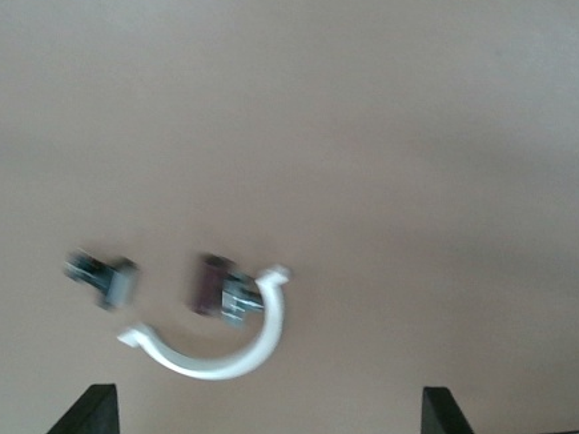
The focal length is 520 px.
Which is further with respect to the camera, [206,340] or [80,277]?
[206,340]

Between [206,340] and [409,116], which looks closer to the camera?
[409,116]

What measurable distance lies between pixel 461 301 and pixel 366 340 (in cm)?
11.6

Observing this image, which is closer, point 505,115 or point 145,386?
point 505,115

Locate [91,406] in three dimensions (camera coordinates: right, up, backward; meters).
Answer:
(-0.052, -0.050, -0.135)

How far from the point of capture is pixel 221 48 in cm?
50.0

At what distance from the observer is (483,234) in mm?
550

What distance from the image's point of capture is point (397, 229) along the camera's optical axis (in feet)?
1.810

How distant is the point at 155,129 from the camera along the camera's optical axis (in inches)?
20.74

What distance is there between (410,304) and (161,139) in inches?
12.77

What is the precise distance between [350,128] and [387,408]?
1.124 ft

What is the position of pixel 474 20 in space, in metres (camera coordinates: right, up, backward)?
(0.176, 0.186, -0.484)

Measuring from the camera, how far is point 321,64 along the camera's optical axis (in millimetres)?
501

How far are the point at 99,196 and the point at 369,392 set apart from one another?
383 millimetres

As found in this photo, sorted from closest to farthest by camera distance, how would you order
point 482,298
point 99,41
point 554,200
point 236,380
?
point 99,41
point 554,200
point 482,298
point 236,380

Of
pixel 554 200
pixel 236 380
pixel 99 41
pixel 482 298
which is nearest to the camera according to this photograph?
pixel 99 41

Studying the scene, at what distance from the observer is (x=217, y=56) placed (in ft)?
1.649

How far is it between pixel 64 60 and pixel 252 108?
189 mm

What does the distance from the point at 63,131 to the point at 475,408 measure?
566 millimetres

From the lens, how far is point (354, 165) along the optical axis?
20.91 inches

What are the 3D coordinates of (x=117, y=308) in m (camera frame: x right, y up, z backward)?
(-0.196, -0.104, -0.592)

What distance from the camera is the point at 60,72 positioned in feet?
1.682

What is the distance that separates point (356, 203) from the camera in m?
0.544
